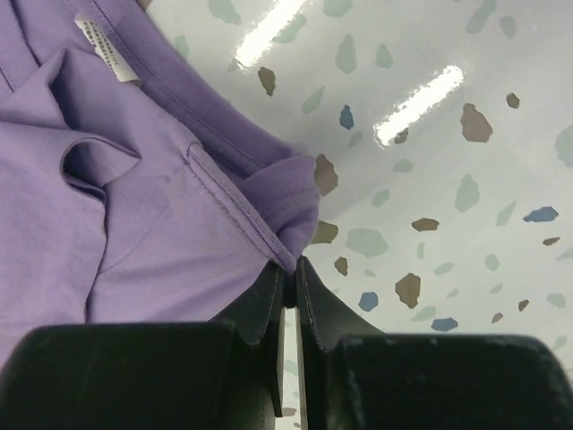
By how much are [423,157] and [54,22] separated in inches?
7.26

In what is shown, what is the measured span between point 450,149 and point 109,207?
7.28 inches

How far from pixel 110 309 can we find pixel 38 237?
2.45 inches

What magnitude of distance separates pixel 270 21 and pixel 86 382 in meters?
0.157

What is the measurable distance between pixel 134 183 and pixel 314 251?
0.350ft

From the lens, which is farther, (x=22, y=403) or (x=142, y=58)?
(x=142, y=58)

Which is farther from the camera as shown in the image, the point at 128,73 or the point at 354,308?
the point at 354,308

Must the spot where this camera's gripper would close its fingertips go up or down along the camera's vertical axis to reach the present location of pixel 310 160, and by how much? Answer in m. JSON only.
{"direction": "up", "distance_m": 0.048}

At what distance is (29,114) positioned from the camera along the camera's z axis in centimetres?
17.8

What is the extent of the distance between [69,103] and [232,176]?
3.53 inches

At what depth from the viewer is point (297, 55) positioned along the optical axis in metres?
0.157

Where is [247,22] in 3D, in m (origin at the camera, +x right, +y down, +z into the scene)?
(-0.020, -0.086, 0.153)

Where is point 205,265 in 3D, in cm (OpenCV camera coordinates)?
(-5.1, 2.6, 20.5)

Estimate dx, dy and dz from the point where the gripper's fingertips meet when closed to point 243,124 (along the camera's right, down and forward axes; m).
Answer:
(-0.023, -0.065, 0.024)

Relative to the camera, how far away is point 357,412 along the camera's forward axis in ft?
0.128

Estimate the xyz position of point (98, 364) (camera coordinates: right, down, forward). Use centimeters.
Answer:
(-1.7, 1.3, 3.1)

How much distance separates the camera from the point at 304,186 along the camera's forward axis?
181 millimetres

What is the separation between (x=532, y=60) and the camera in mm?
149

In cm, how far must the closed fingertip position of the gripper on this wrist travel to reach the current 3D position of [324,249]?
5.8

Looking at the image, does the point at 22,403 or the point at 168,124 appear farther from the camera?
the point at 168,124

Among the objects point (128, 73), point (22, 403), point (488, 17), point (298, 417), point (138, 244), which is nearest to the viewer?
point (22, 403)

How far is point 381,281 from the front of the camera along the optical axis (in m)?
0.211

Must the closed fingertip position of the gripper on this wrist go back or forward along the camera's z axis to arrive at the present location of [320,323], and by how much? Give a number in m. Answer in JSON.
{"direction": "back", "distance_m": 0.073}

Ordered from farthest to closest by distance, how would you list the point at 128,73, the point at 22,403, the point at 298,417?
the point at 298,417
the point at 128,73
the point at 22,403

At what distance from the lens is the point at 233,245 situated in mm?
197

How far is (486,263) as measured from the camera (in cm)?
19.8

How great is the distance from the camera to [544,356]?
32mm
